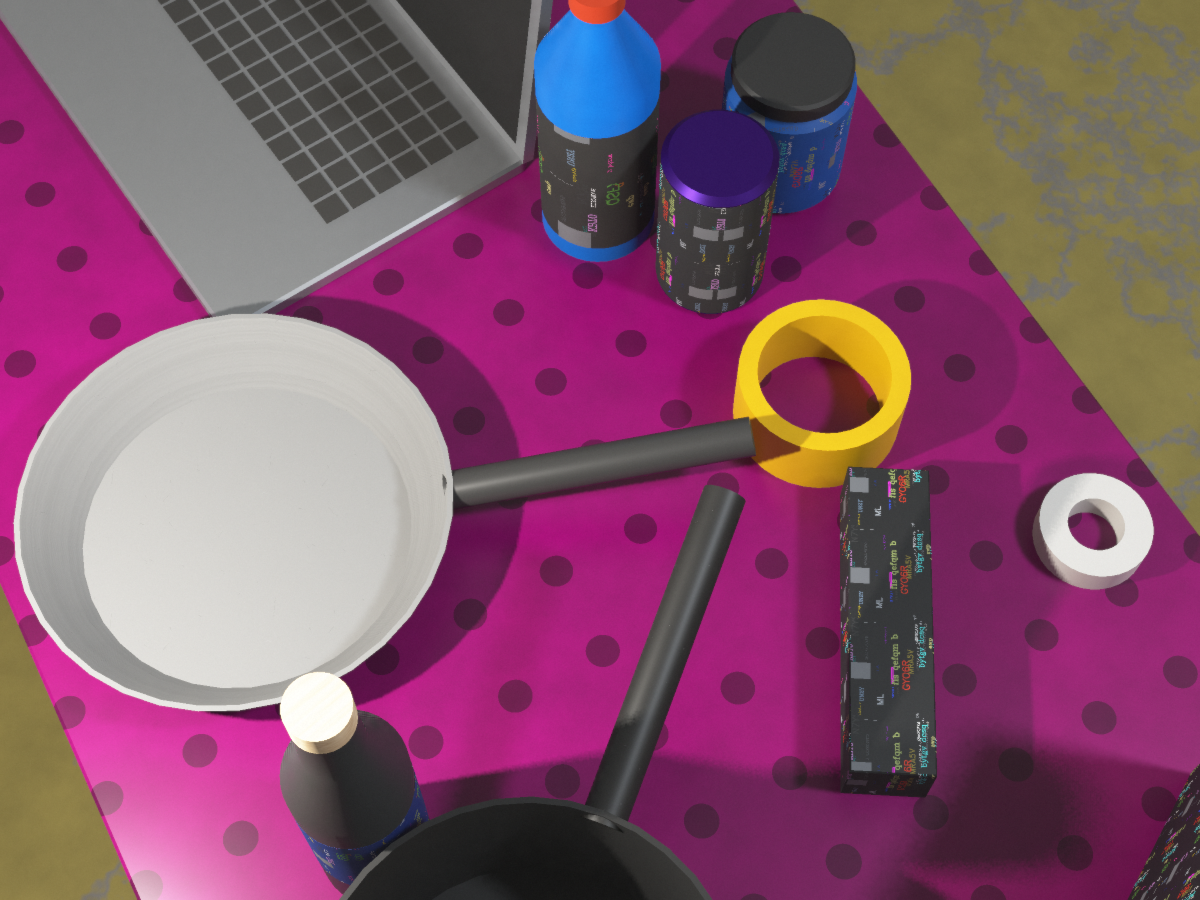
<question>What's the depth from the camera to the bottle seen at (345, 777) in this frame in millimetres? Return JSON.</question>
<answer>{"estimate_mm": 800}</answer>
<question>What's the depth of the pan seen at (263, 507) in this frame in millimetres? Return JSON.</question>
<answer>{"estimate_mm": 1050}</answer>
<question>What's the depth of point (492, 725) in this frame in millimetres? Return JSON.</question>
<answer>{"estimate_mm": 996}</answer>
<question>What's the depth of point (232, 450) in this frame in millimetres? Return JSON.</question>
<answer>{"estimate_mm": 1067}</answer>
